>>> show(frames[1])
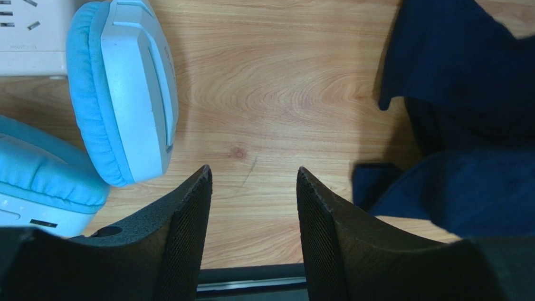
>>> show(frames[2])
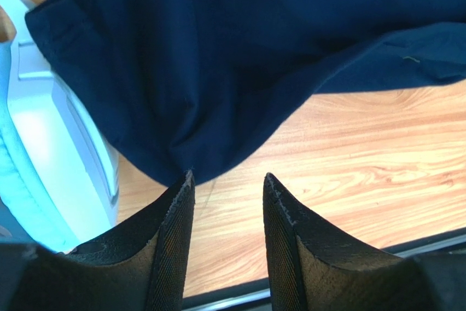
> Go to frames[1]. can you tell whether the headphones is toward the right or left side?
left
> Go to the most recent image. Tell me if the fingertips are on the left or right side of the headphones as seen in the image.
right
